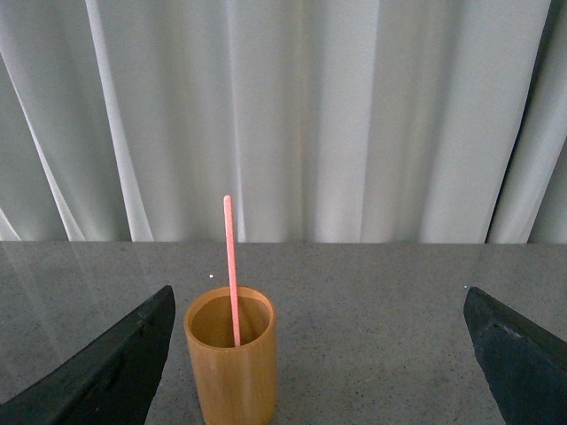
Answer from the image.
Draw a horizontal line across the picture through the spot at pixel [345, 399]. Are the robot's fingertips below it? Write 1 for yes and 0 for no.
0.
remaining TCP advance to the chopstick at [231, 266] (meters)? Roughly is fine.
~0.20m.
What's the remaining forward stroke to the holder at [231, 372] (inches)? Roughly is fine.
~4in.
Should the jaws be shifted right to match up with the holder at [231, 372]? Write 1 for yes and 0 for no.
0
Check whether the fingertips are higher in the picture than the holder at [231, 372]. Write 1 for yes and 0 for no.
1.
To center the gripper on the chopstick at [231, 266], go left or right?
Left.
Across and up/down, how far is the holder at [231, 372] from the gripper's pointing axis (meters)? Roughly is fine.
0.05m to the left, 0.19m down.
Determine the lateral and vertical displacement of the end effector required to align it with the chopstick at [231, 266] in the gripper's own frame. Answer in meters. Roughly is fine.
0.06m to the left, 0.14m down.
